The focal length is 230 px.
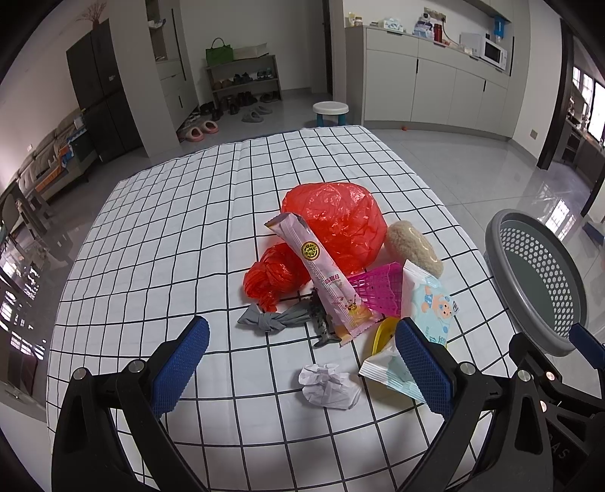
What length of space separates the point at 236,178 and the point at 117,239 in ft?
0.832

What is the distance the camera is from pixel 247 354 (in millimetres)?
200

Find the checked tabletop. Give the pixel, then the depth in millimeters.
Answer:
(159,235), 315 millimeters

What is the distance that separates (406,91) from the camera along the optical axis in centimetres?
126.6

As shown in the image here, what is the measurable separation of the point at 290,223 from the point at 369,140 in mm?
381

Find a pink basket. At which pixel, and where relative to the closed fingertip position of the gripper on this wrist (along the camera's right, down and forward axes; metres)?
(378, 288), offset (0.064, -0.006, 0.057)

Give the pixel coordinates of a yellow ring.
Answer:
(383, 334)

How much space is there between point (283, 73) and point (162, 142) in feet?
5.481

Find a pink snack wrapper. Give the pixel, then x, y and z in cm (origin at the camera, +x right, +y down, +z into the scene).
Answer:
(321, 273), at (1.5, 1.6, 18.7)

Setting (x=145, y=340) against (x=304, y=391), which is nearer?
(x=304, y=391)

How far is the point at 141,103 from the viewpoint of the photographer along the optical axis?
123.7 cm

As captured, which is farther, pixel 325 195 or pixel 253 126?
pixel 253 126

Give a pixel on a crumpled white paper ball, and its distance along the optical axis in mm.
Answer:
(328, 386), 157 mm

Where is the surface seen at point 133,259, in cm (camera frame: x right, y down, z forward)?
(-25.9, 0.9, 28.7)

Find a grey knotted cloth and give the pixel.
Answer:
(270, 320)

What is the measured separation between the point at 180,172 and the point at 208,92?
8.798ft

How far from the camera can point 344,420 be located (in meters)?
0.156

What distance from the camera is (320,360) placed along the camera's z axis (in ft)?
0.636

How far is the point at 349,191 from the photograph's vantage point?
21.3 cm

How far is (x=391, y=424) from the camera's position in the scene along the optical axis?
0.148 metres

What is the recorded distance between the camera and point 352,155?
1.369ft

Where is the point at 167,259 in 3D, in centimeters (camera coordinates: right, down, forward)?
(-18.6, 0.7, 28.1)

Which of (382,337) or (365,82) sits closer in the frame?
(382,337)
